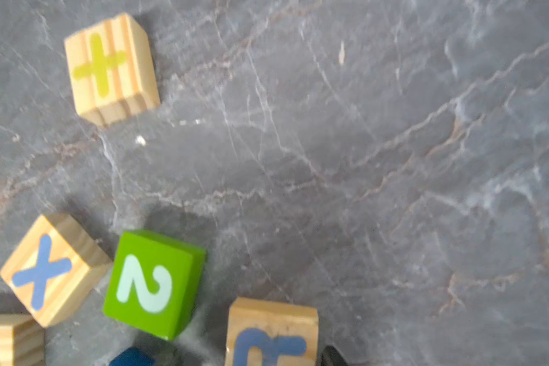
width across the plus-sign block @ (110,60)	32 millimetres
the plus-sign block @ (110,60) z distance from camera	106 millimetres
